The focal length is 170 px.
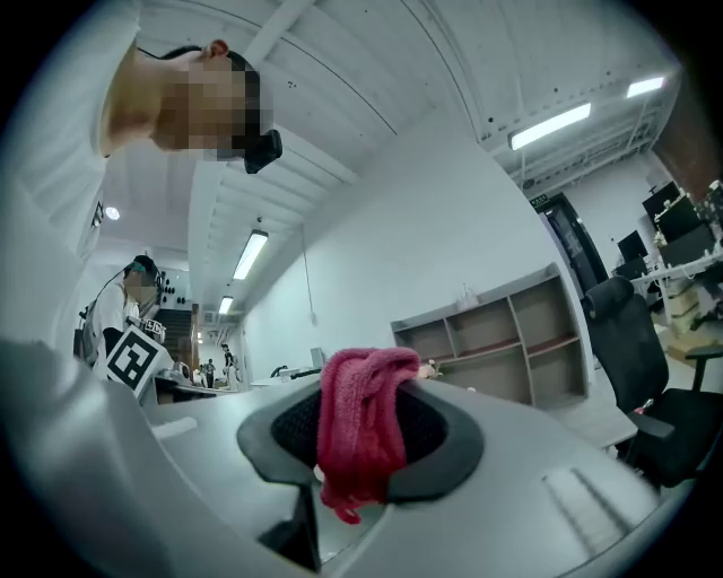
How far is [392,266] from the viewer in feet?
3.905

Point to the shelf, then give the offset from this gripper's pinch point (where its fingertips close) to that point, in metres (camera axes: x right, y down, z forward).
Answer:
[497, 339], offset (0.694, 0.207, 0.607)

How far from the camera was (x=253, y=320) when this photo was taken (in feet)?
10.875

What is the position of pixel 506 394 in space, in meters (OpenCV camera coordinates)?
(0.727, 0.536, 0.620)

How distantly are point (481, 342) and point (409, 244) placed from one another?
2.447 feet

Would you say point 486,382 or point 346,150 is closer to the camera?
point 486,382

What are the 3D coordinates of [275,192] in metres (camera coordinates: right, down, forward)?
(-0.957, -1.056, 1.624)

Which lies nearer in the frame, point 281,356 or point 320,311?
point 320,311

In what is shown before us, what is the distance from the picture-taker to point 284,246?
252.5cm

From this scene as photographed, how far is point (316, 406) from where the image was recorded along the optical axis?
3.00 inches

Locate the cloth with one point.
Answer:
(358, 436)

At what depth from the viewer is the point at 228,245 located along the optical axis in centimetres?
209.1

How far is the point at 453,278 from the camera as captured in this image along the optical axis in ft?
2.972

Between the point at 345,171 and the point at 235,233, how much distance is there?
167.5cm

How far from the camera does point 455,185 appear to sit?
924mm

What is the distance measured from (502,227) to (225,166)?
84.69 inches

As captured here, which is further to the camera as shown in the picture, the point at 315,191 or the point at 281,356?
the point at 281,356

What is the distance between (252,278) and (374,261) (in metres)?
2.904

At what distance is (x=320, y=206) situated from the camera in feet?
6.406
